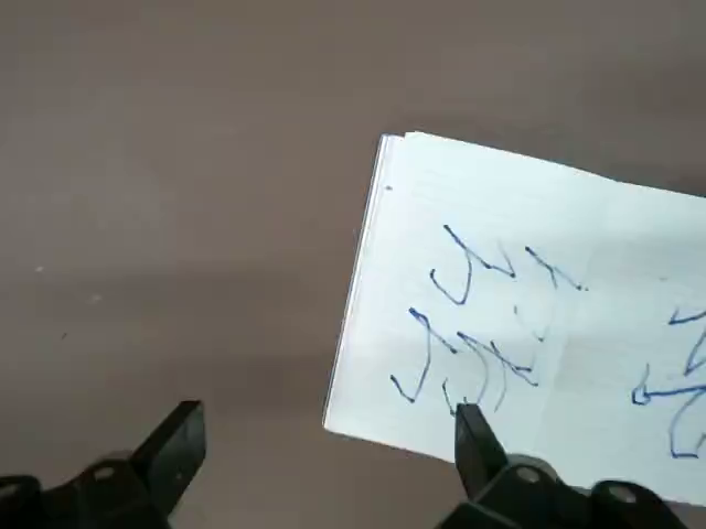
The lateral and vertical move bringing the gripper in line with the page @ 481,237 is 8.9cm to the right and 5.6cm up.
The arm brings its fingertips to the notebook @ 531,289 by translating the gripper 12.3cm to the right, 2.2cm up and 13.3cm forward.
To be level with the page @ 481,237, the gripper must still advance 13.5cm.
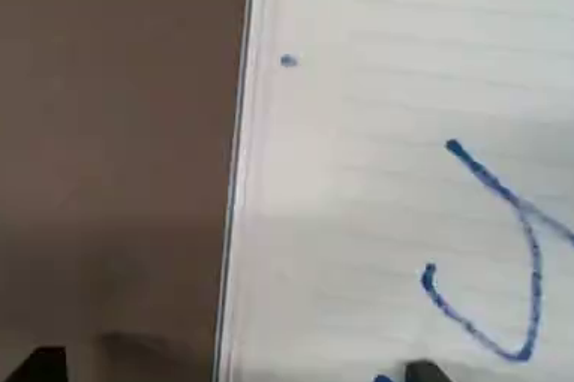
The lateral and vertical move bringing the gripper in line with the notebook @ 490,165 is 6.0cm to the right and 5.4cm up.
